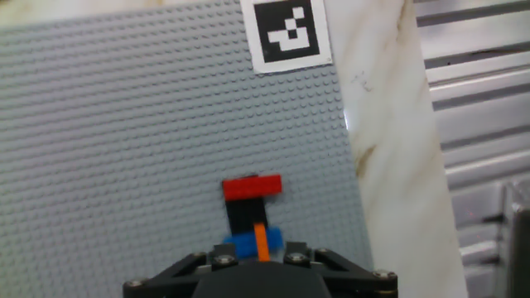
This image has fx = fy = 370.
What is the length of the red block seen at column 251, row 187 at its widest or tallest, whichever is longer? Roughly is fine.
~48 mm.

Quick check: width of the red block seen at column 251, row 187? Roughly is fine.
~18 mm.

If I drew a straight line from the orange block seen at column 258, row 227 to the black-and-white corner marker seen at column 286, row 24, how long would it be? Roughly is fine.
~174 mm.

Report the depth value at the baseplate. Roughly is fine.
~307 mm.

